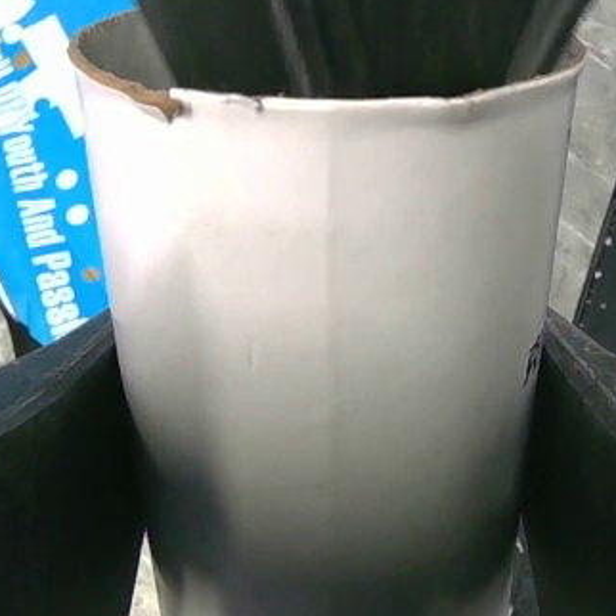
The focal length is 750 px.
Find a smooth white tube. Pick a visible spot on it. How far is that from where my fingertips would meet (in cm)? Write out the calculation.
Where the fingertips would meet: at (344, 302), depth ≈ 14.9 cm
Smooth white tube: at (328, 266), depth ≈ 7.8 cm
Ahead = object depth − fingertip depth = 7.8 − 14.9 = -7.1 cm
Right of the fingertips ≈ 0.1 cm
Down from the fingertips ≈ -1.2 cm
Total distance = √(ahead² + right² + down²) = √((-7.1)² + 0.1² + (-1.2)²) = 7.2 cm
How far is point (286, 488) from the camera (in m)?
0.09
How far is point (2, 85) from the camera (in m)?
0.45
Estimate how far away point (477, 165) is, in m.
0.08
